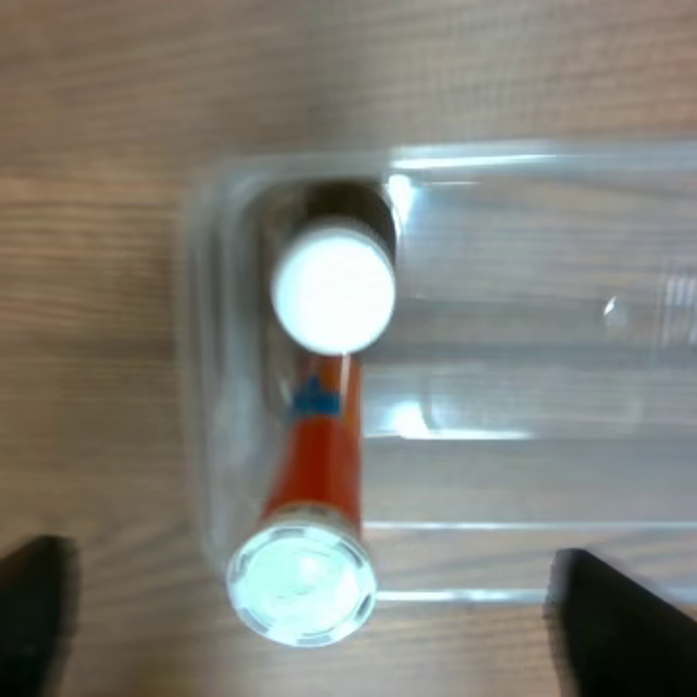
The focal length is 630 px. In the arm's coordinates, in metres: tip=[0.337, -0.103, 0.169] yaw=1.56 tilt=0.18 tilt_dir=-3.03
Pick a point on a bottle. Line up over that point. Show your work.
Bottle: pixel (304, 570)
Spot straight below the gripper: (318, 314)
Error right in the image ≈ -0.001 m
Error up in the image ≈ -0.028 m
Image right, in the arm's axes = (cos(yaw), sin(yaw)) = (cos(1.56), sin(1.56)) = (0.011, 1.000)
Image up, in the arm's axes = (-sin(yaw), cos(yaw)) = (-1.000, 0.011)
Move = error right * image right + error up * image up = -0.001 * (0.011, 1.000) + (-0.028) * (-1.000, 0.011) = (0.028, -0.001) m
New position = tip + move = (0.337, -0.103) + (0.028, -0.001) = (0.365, -0.104) m
Length of the move = sqrt(0.028^2 + (-0.001)^2) = 0.028 m
Lined up already (within 0.02 m)? 0.028 >= 0.02, so no
